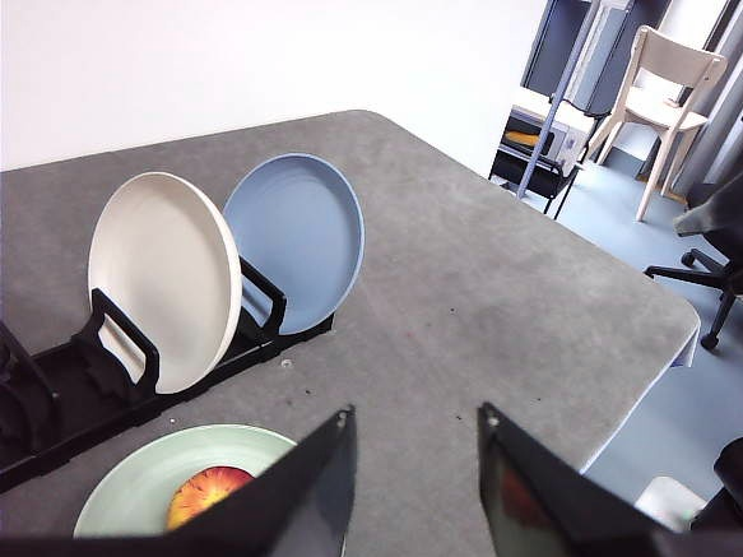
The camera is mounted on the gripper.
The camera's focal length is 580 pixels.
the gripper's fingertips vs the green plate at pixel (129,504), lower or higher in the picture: higher
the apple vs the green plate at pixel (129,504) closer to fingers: apple
